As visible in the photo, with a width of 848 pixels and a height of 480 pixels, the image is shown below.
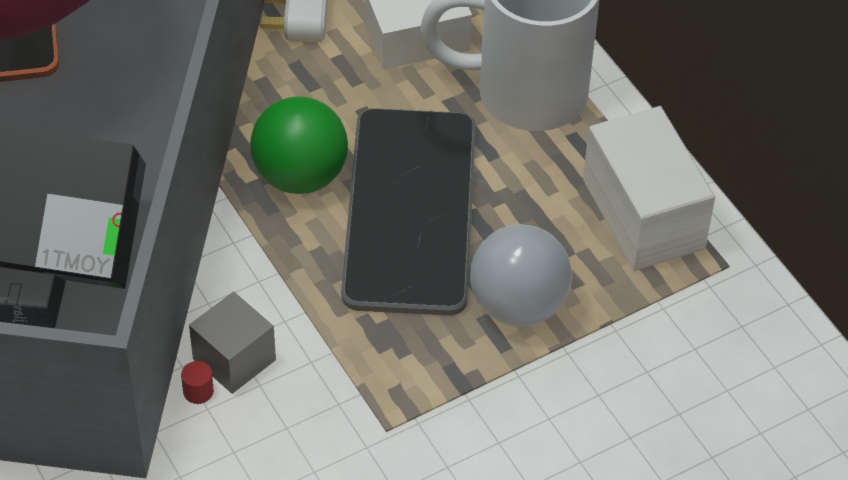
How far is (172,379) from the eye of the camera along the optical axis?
3.966 ft

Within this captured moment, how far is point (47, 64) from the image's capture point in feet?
4.375

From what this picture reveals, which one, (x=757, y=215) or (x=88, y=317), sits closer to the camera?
(x=88, y=317)

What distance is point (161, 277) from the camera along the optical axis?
1143 millimetres

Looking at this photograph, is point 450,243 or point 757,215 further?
point 757,215

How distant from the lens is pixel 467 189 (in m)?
1.282

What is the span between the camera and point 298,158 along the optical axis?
124.7 cm

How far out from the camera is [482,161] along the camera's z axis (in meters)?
1.307

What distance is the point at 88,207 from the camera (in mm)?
1174

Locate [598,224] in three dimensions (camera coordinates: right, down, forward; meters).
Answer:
(0.102, -0.009, 1.279)

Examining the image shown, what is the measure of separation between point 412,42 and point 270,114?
125mm

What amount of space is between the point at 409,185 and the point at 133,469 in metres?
0.244

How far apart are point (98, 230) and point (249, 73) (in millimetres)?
210

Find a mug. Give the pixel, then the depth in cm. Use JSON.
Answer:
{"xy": [526, 57], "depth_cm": 127.2}

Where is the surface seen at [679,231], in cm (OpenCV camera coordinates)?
(14.5, -0.5, 124.3)

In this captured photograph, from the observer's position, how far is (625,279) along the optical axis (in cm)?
125.4

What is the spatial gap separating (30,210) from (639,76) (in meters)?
0.994

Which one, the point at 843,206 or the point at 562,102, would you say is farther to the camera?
the point at 843,206

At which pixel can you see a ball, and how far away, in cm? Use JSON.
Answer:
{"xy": [520, 275], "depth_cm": 119.1}
